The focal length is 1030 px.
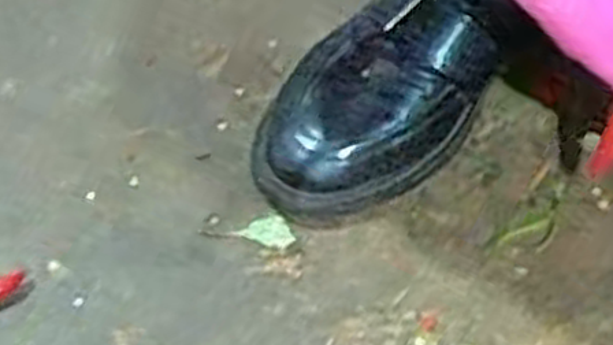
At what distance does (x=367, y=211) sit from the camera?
49.7cm

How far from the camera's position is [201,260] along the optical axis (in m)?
0.489

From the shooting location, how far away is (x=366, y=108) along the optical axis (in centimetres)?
49.1

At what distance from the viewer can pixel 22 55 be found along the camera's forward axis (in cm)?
58.1

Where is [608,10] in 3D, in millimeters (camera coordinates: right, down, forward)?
(108, -58, 373)

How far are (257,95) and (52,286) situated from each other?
14.7cm

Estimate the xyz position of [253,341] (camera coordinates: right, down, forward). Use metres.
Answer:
(-0.024, 0.075, 0.459)

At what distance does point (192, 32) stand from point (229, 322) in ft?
0.616

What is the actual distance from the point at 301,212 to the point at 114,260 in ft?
0.304

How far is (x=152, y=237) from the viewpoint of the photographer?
499 mm

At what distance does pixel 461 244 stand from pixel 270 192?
0.094m

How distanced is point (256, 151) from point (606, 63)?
0.615ft

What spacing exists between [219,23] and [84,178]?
124mm

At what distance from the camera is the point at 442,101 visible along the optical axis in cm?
48.9

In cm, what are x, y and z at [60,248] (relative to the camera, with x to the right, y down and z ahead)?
(-11.8, 3.7, 49.7)

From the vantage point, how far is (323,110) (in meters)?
0.497

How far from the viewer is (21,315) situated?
0.474 m

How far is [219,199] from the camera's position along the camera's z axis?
0.507 metres
